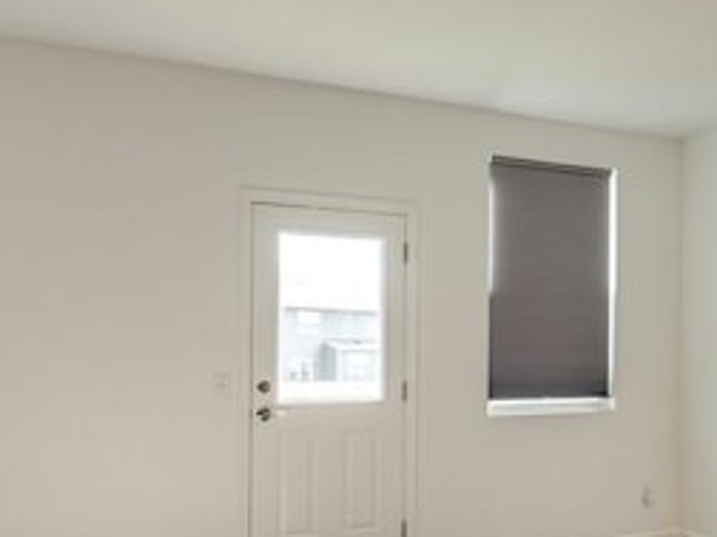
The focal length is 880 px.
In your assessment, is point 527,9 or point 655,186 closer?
point 527,9

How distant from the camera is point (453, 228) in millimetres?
5171

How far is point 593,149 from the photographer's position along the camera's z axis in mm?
5484

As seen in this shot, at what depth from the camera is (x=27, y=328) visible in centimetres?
447

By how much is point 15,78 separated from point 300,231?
1.45 m

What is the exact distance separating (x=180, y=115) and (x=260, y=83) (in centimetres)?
44

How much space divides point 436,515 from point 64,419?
2002mm

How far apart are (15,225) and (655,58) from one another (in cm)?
309

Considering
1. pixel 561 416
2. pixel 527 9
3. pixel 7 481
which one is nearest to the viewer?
pixel 527 9

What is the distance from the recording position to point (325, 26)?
4.06 metres

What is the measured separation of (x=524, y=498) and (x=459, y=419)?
663mm

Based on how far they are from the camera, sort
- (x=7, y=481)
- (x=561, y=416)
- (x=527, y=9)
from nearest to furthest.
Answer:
(x=527, y=9), (x=7, y=481), (x=561, y=416)

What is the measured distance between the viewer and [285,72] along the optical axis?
4.79 metres

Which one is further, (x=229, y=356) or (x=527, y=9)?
(x=229, y=356)

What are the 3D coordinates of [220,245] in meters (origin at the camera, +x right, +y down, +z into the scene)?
(-0.66, -0.10, 4.76)

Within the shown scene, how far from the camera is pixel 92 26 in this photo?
4.30m

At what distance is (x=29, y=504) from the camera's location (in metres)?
4.41

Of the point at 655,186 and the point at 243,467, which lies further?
the point at 655,186

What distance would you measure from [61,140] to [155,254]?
655mm

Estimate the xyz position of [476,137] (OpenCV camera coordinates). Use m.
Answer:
(0.72, -0.77, 5.26)

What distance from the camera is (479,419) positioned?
5.15 meters

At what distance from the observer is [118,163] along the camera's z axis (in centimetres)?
465

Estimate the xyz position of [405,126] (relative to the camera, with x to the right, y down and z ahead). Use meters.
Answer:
(0.30, -0.80, 5.12)
